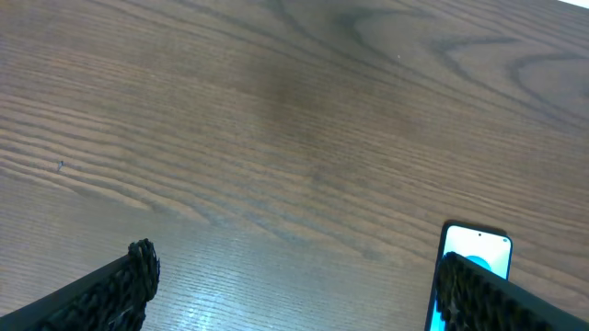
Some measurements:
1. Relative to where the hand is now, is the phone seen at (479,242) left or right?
Right.
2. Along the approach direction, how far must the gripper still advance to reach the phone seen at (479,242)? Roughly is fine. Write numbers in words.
Eighteen centimetres.
